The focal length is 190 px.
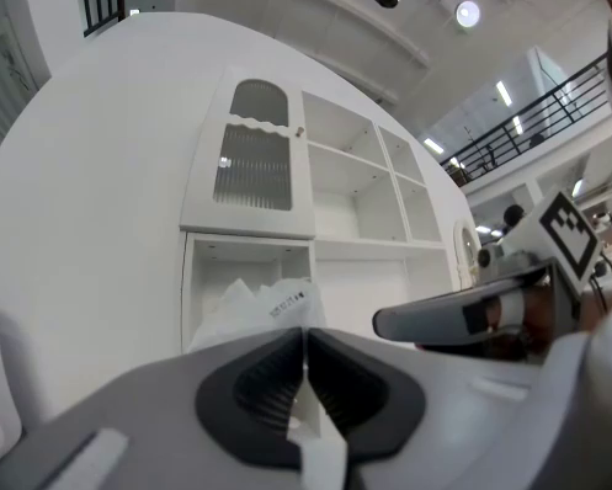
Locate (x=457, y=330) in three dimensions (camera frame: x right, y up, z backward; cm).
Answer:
(9.8, -5.6, -9.7)

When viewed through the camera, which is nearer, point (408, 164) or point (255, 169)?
point (255, 169)

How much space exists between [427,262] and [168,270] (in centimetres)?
107.6

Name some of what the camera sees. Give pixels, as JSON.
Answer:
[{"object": "pack", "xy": [266, 301]}]

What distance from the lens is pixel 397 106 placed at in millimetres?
4530

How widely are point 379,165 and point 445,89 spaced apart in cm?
600.3

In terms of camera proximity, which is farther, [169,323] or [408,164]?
[408,164]

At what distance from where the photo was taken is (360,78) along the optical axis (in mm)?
3838

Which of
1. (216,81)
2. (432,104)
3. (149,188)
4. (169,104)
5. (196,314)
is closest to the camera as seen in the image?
(196,314)

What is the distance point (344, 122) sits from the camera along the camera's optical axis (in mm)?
796

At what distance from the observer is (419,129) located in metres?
4.612

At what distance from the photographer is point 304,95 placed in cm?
64.5

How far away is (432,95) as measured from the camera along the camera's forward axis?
12.394 feet

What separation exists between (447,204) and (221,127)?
6.281 feet

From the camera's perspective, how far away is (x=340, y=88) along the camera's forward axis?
1.276 m

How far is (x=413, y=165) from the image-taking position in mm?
893

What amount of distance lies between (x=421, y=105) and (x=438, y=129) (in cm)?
97.8

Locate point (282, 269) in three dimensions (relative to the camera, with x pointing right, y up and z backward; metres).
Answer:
(-0.079, -0.082, -0.622)
